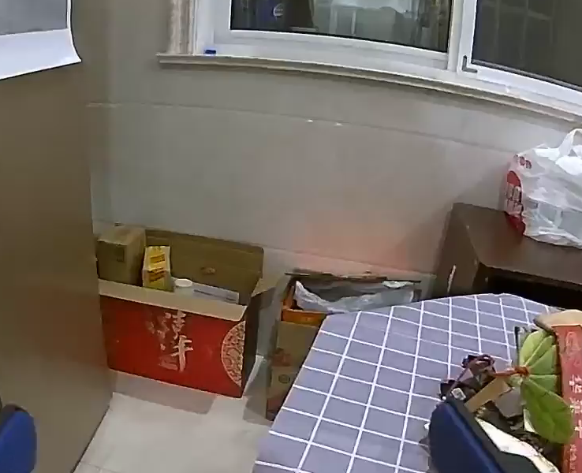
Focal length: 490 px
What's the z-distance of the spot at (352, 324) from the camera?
Looks like 0.55m.
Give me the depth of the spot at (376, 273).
Its depth is about 1.39m.
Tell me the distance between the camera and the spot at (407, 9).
1.27m, roughly.
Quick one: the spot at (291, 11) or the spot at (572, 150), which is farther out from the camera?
The spot at (291, 11) sits farther back.
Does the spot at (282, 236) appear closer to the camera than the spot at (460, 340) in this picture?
no
